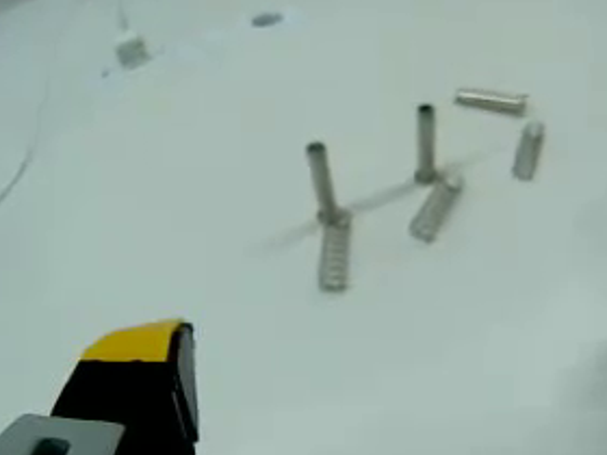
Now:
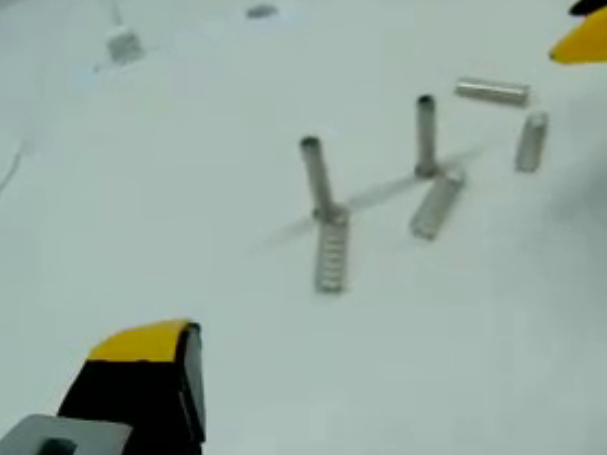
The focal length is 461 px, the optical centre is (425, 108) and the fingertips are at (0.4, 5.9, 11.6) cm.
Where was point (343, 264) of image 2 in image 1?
[346, 264]
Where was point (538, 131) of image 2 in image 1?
[535, 139]
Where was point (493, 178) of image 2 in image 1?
[490, 184]
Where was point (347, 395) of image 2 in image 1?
[347, 390]
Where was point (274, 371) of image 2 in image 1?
[275, 368]
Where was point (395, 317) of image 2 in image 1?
[395, 316]
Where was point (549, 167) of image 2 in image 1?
[545, 175]
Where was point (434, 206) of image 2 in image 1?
[433, 210]
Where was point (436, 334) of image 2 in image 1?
[434, 332]
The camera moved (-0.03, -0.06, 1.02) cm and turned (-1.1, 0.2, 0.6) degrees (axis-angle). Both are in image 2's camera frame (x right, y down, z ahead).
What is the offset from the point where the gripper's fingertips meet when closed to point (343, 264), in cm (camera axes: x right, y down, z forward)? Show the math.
Same point in image 1: (346, 264)
Lens distortion: small
Corrected for the turn = (346, 264) rotated by (1.1, -0.2, -0.6) degrees = (346, 255)
Shift in y = 255 - 264 = -9 px, too small to triangulate
Depth by eye ≈ 24.3 cm
Right of the camera ≈ -4.6 cm
Down from the camera ≈ 8.7 cm
Offset = (right, down, depth) - fingertips = (-4.6, 8.7, 24.3) - (0.4, 5.9, 11.6) = (-5.0, 2.8, 12.7) cm
Between the fingers? no
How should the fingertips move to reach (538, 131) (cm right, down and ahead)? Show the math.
Same point in image 1: (535, 139)
Lens distortion: small
Corrected for the turn = (535, 139) rotated by (1.1, -0.2, -0.6) degrees = (533, 129)
Shift in x = 533 - 538 = -5 px, too small to triangulate
Depth by eye ≈ 32.4 cm
Right of the camera ≈ 8.1 cm
Down from the camera ≈ 1.7 cm
Offset = (right, down, depth) - fingertips = (8.1, 1.7, 32.4) - (0.4, 5.9, 11.6) = (7.7, -4.2, 20.8) cm
Between the fingers? no
